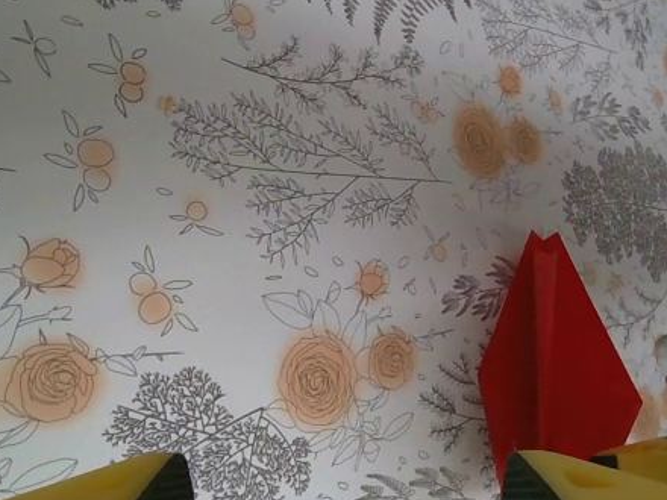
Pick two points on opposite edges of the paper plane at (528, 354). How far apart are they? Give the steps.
Physical size: about 7.2 cm
Edge pixels: (478, 371), (606, 330)
Apparent size = sqrt((606 - 478)^2 + (371 - 330)^2) = 134 px
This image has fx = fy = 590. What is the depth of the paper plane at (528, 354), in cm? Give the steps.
Depth = focal length * physical size / apparent size = 590 * 7.2 / 134 = 31.7 cm
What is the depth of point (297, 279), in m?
0.259
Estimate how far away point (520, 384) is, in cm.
31.4
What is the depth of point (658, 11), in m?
0.503
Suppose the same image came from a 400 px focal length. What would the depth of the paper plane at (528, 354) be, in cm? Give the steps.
Depth = focal length * physical size / apparent size = 400 * 7.2 / 134 = 21.5 cm
